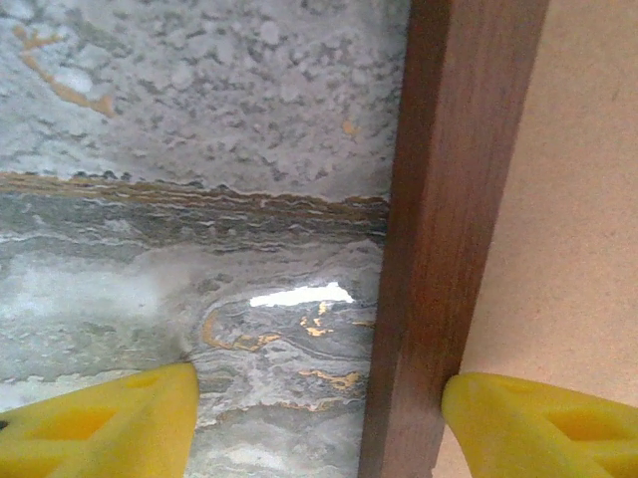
From the camera, how far is the bar seen at (x=439, y=199) in centimetres? A rough figure will do. Leave out the unit.
7
Is pixel (x=283, y=358) further back in the scene than pixel (x=44, y=229)? Return a boolean.
True
How far does pixel (x=491, y=164) lie from the point of view of this shot in centimetres? A rough figure will do. Leave out the unit.
6
Guess how far pixel (x=534, y=315) is from the lens. Report lengths in centimetres. A rough figure will do. Leave out the unit.
10
How far is pixel (x=56, y=326) from where the picture was taken in centimetres? A rough figure will do. Leave out the unit.
8
Depth estimate for pixel (x=315, y=188), please. Report lengths in centimetres. A rough figure will do. Leave out the unit.
8
Find the real distance, not the image one, between pixel (x=44, y=229) and pixel (x=386, y=153). Report lengths in centimetres. A rough figure will do. Leave out the unit.
7
Camera-to-pixel (x=386, y=153) range in centimetres? A rough figure will do. Leave out the unit.
8
